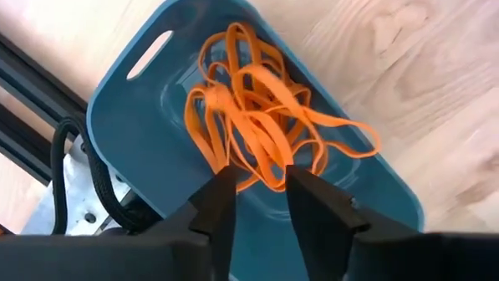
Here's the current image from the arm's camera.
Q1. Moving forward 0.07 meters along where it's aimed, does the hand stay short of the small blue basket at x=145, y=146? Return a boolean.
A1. False

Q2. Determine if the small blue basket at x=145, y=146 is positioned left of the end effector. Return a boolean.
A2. True

